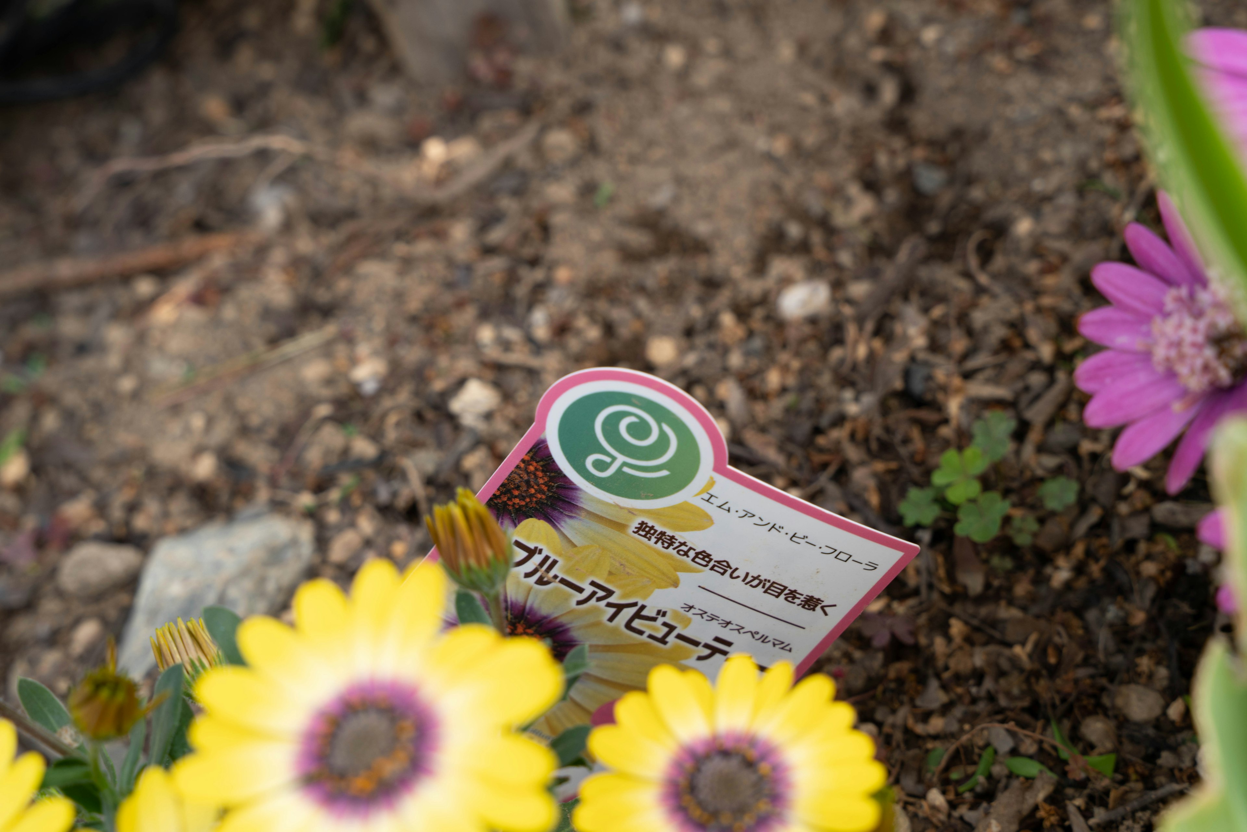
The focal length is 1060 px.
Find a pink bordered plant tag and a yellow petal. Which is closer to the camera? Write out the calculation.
Pink bordered plant tag: pixel (666, 544), depth: about 18.9 cm
Yellow petal: pixel (236, 772), depth: about 13.1 cm
Comparison: 13.1 < 18.9
Answer: yellow petal
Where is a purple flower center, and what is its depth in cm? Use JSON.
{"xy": [368, 747], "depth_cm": 13.3}
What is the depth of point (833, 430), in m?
0.28
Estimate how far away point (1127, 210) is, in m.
0.28
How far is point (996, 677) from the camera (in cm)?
23.3
